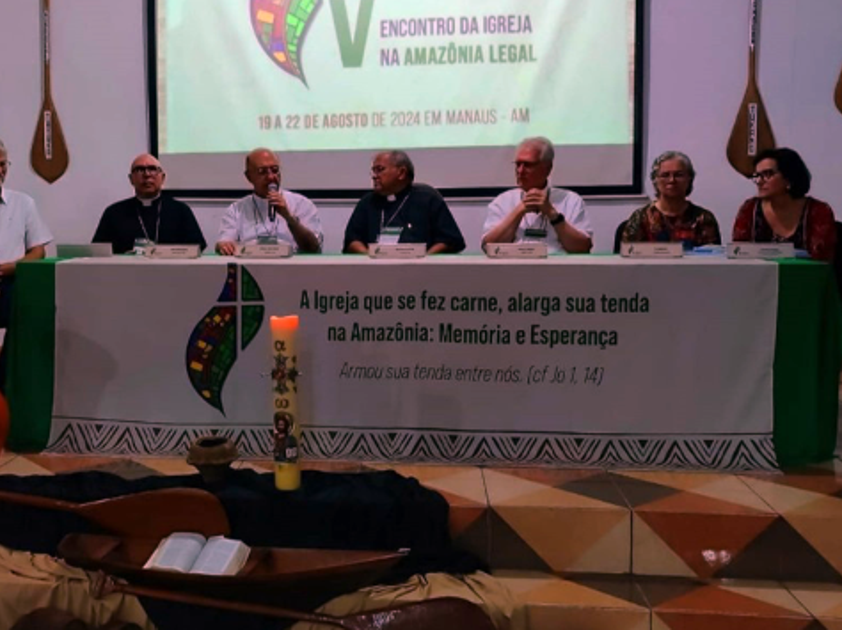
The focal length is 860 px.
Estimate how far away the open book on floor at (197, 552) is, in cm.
205.7
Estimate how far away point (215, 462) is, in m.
2.355
